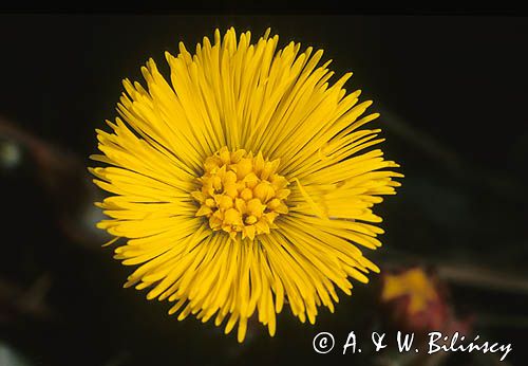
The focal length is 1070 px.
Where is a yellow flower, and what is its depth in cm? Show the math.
Location: (243, 181)
Edges: (148, 62), (336, 302)
Apparent size = √((336 - 148)² + (302 - 62)²) = 305 px
Physical size ≈ 2.5 cm
Depth = focal length · physical size / apparent size = 1070 · 2.5 / 305 = 8.8 cm
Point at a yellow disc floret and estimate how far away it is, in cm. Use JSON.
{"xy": [241, 193], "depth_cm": 8.8}
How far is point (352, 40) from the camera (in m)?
0.098
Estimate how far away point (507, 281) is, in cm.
10.2
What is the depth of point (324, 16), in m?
0.099
